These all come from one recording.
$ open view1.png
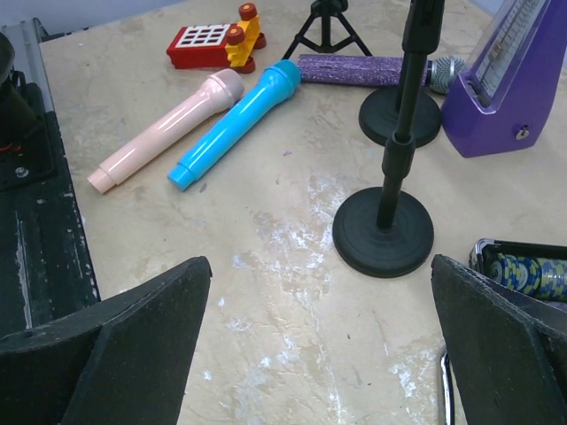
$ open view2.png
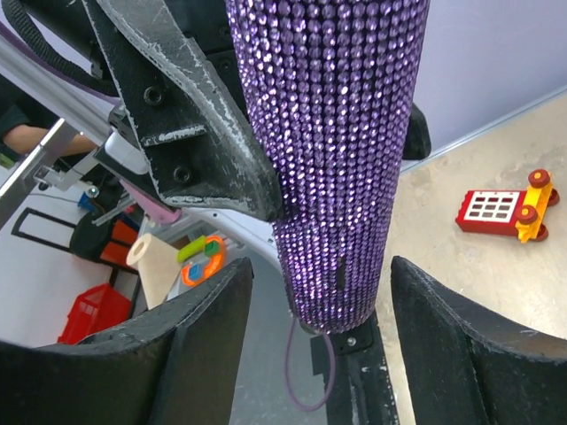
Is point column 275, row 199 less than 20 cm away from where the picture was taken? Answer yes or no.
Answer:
Yes.
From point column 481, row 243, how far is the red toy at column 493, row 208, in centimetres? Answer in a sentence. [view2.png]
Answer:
The Euclidean distance from point column 481, row 243 to the red toy at column 493, row 208 measures 6.2 cm.
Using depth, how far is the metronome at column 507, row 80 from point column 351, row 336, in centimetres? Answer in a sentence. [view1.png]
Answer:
The straight-line distance between the metronome at column 507, row 80 and point column 351, row 336 is 31.6 cm.
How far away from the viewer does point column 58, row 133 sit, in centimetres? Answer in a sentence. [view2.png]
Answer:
The estimated depth of point column 58, row 133 from the camera is 117.3 cm.
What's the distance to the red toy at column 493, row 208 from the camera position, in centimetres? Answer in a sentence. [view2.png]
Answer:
The distance between the lens and the red toy at column 493, row 208 is 55.7 cm.
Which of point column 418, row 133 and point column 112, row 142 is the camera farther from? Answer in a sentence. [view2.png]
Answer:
Comparing point column 112, row 142 and point column 418, row 133, the more distant object is point column 112, row 142.
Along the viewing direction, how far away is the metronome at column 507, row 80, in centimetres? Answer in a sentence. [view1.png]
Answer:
The range from the camera to the metronome at column 507, row 80 is 39.1 cm.
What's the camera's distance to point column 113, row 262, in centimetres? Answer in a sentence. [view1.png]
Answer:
The camera is separated from point column 113, row 262 by 43.3 cm.
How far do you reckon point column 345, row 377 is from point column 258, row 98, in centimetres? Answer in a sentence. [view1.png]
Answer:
As the crow flies, point column 345, row 377 to point column 258, row 98 is 35.2 cm.
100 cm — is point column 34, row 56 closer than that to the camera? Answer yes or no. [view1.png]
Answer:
Yes.
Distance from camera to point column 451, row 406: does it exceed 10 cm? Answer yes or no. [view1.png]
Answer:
Yes.
